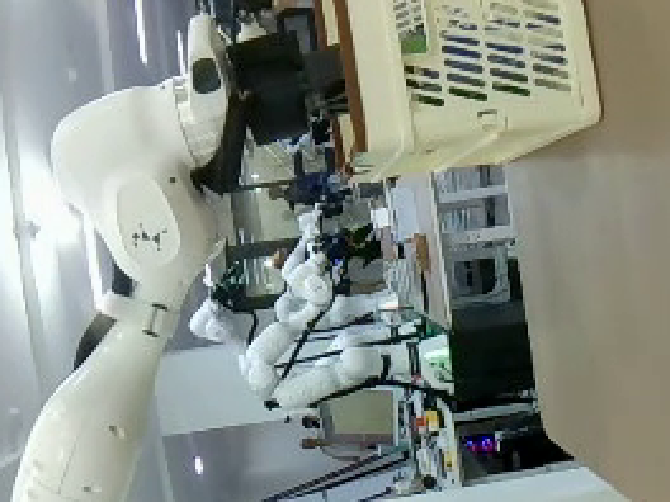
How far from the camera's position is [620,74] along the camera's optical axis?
0.671 m

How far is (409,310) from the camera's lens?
11.849ft

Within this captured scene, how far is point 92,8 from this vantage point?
17.689 ft

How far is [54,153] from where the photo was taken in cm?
78.0

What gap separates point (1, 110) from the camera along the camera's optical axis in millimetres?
4105

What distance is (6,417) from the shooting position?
3614 millimetres

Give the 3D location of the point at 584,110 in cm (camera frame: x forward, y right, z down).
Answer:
(72.0, 20.2, -11.8)

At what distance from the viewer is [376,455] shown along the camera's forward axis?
13.529ft

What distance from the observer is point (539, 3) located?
2.357 feet

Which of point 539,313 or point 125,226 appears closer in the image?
point 125,226

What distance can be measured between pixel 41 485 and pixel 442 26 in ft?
1.925

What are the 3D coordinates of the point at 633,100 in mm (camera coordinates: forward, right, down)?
(655, 222, -118)

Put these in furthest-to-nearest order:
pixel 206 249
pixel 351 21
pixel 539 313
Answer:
pixel 539 313, pixel 206 249, pixel 351 21

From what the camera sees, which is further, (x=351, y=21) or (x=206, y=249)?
(x=206, y=249)

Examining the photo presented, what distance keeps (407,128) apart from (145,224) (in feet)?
0.778

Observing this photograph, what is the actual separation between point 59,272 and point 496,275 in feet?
7.383

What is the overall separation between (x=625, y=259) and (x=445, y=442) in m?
2.680

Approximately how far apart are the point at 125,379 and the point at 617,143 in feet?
1.699

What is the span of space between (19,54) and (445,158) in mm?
4040

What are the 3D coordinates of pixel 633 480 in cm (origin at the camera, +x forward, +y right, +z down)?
(76.5, 26.7, 20.4)

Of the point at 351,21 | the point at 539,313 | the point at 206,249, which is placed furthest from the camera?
the point at 539,313

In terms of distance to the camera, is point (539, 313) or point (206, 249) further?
point (539, 313)

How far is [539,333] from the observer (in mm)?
1062
